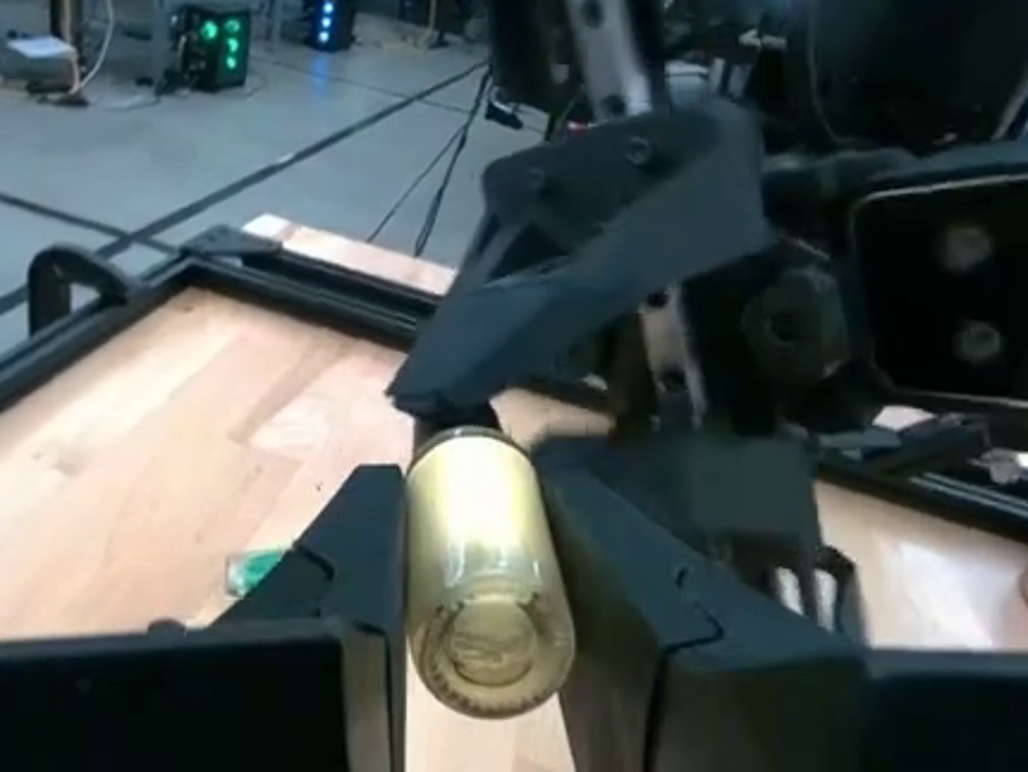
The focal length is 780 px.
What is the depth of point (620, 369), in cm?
18.0
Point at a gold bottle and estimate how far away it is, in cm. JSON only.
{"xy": [488, 617], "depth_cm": 8.1}
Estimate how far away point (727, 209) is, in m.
0.146
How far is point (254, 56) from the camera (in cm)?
537.5
